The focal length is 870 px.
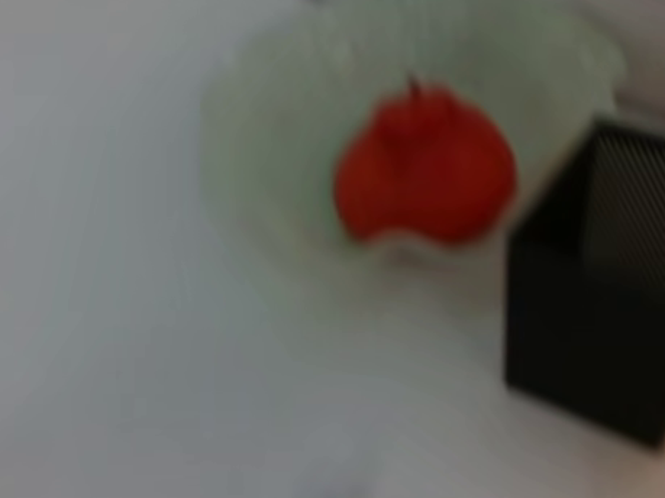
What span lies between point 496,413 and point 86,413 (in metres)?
0.192

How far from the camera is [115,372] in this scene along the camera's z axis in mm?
429

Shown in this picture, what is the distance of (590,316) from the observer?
1.031 ft

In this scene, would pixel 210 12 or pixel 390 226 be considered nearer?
pixel 390 226

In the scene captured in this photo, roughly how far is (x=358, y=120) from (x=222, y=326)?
0.156 m

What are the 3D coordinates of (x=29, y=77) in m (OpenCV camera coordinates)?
(-0.209, -0.118, 0.609)

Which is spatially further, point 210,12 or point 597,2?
point 210,12

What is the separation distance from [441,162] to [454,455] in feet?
0.443

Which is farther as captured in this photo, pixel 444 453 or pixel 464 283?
pixel 464 283

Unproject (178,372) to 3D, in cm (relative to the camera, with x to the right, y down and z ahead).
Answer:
(-7.5, 6.0, 42.3)

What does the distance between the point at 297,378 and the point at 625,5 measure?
25.2 centimetres

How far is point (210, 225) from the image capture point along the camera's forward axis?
48.8 centimetres

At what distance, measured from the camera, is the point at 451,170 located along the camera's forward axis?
0.414 meters

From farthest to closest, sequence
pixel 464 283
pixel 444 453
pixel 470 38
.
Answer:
pixel 470 38, pixel 464 283, pixel 444 453

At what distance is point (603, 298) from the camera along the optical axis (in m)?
0.303

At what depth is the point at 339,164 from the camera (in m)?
0.435

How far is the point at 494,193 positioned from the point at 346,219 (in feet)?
0.236

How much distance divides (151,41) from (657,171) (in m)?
0.389

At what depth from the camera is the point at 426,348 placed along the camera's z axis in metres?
0.413

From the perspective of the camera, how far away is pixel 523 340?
0.351 metres

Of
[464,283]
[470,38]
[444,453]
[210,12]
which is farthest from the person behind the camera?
[210,12]

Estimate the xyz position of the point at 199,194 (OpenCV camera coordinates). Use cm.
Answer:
(-7.7, -3.1, 50.6)

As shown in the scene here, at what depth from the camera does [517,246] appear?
308 millimetres
